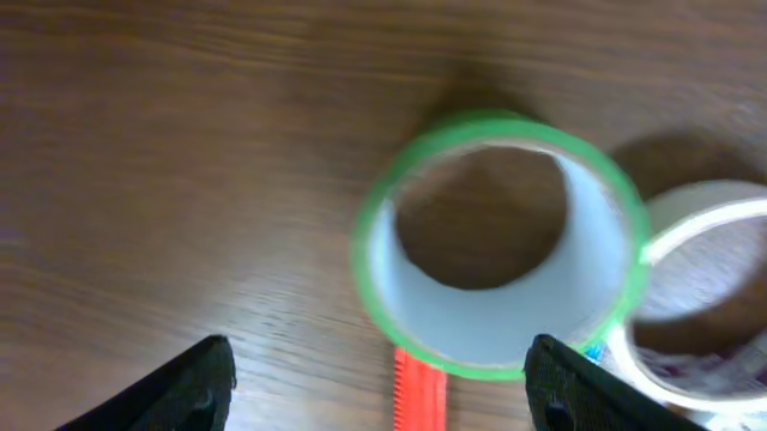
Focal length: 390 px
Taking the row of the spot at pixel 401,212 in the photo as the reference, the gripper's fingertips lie below it.
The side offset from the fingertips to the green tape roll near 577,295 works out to 7.0 cm to the right.
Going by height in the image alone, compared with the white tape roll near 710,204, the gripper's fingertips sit lower.
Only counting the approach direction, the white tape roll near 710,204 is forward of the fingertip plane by 5.3 cm.
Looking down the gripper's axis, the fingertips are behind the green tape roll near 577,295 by 4.1 cm.
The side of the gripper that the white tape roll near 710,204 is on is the right.
